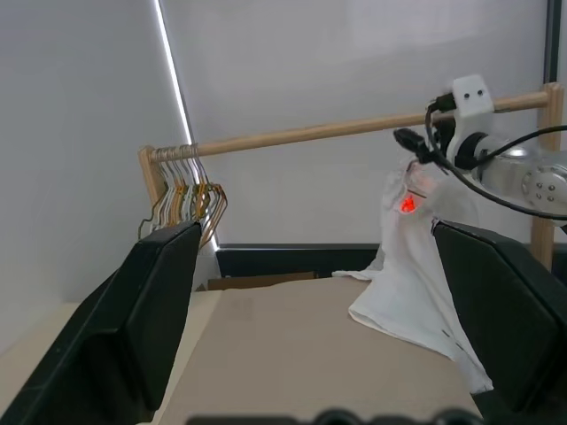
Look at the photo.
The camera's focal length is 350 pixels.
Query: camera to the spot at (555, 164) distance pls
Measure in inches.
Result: 12.5 in
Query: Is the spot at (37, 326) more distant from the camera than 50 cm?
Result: yes
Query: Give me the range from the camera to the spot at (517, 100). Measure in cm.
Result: 55.6 cm
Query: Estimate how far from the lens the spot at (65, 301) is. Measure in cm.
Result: 79.0 cm
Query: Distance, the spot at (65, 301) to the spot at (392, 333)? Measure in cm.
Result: 71.2 cm
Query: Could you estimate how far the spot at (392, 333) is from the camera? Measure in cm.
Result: 54.4 cm
